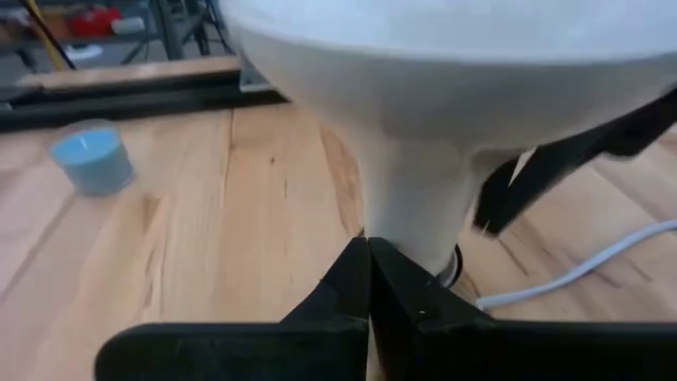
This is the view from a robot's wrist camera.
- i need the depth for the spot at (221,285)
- Depth: 215 mm.
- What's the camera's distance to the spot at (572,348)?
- 36 mm or so.
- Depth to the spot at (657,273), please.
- The camera is 209 mm from the spot at (657,273).
